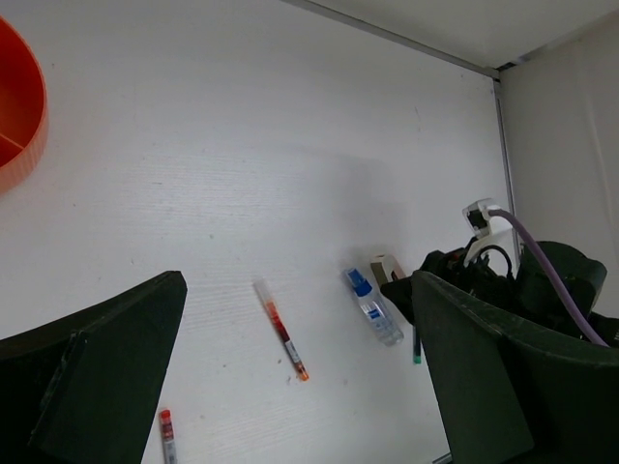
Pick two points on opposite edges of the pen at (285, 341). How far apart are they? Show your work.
Physical size ≈ 13.9 cm
Edge pixels: (258, 280), (303, 380)
Size in pixels = sqrt((303 - 258)^2 + (380 - 280)^2) = 110 px
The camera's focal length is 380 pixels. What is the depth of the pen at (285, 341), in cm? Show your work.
Depth = focal length * physical size / size in pixels = 380 * 13.9 / 110 = 48.0 cm
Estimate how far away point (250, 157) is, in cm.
47.5
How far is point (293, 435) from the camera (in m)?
0.465
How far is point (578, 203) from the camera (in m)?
0.762
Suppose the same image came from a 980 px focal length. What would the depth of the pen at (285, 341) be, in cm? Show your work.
Depth = focal length * physical size / size in pixels = 980 * 13.9 / 110 = 123.8 cm
